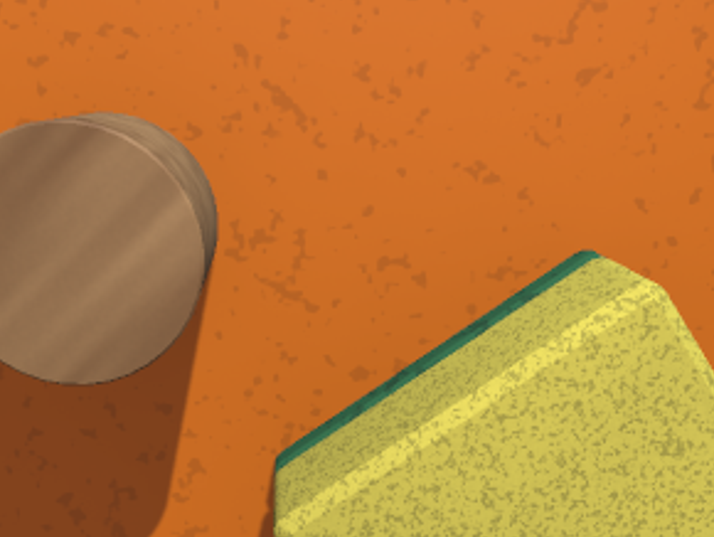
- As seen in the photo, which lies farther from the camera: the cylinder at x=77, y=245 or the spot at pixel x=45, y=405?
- The spot at pixel x=45, y=405.
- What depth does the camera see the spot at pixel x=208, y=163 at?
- 141 millimetres.
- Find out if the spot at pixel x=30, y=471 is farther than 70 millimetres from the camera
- Yes.
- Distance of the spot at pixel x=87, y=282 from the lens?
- 112 millimetres.
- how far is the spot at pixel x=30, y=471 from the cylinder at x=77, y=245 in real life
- 56 millimetres.
